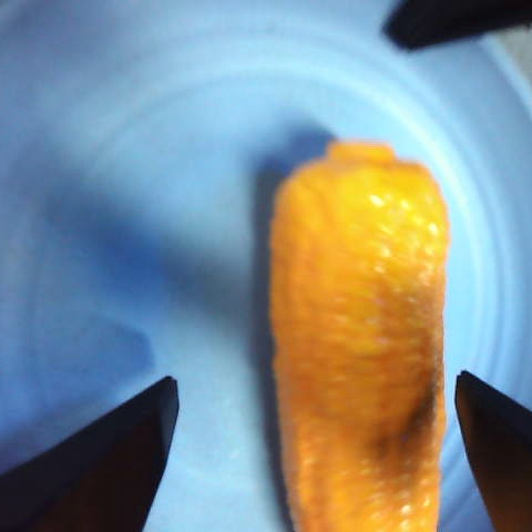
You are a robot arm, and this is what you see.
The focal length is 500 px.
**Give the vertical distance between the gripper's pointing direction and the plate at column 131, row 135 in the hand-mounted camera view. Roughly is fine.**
5 centimeters up

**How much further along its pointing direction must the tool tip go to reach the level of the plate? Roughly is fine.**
5 centimeters

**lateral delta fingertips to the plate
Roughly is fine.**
6 centimeters to the left

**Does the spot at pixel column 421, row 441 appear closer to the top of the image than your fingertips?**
no

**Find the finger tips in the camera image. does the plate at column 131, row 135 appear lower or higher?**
higher

